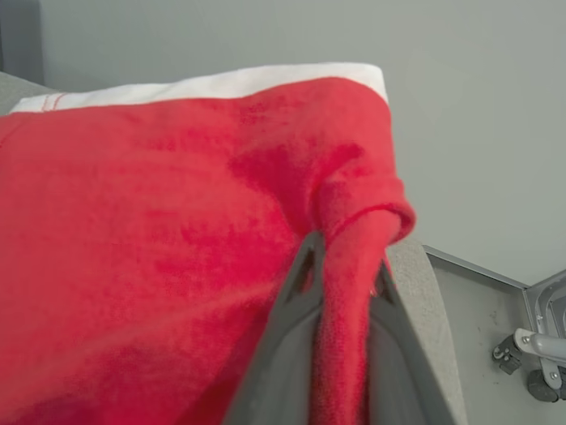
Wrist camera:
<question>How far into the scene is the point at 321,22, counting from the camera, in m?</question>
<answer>That's 0.448 meters.</answer>
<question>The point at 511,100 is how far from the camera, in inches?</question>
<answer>About 19.6 inches.</answer>
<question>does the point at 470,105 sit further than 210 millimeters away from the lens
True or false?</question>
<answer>true</answer>
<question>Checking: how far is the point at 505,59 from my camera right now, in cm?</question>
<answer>That's 45.3 centimeters.</answer>
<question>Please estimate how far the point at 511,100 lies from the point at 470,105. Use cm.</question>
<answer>About 5.5 centimeters apart.</answer>
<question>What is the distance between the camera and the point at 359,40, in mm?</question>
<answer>It's 458 millimeters away.</answer>
